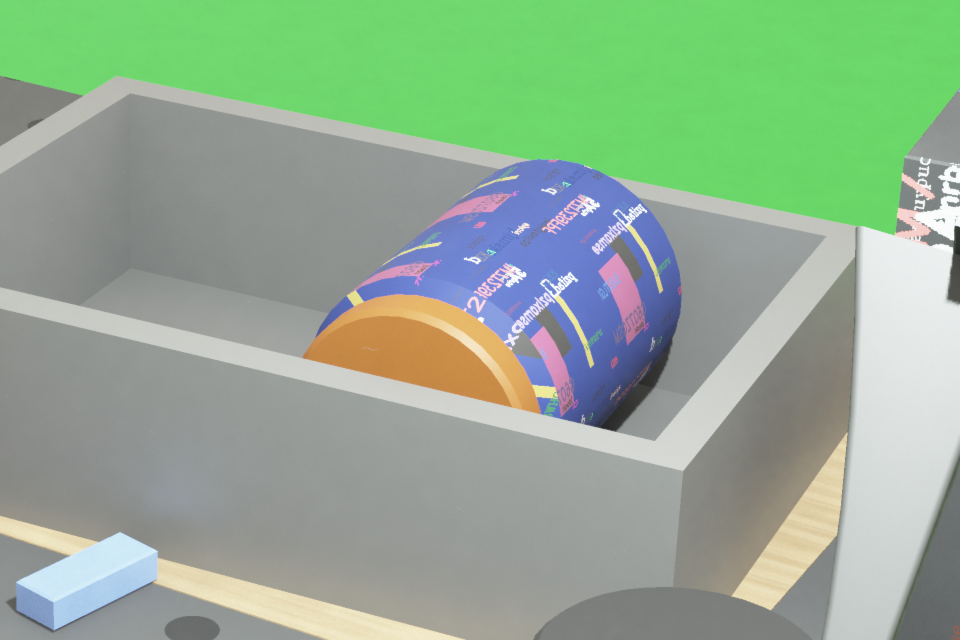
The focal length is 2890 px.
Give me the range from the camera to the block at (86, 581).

It's 88.3 cm away.

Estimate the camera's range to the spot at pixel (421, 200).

105.2 cm.

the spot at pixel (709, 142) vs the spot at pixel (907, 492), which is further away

The spot at pixel (709, 142) is farther.

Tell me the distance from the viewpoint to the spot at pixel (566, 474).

About 84.8 cm from the camera.

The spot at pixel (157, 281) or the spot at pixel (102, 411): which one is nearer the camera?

It's the spot at pixel (102, 411).

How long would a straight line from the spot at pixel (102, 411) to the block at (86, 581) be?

Best guess: 5.7 cm.

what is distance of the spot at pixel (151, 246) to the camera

The camera is 110.7 cm from the spot at pixel (151, 246).

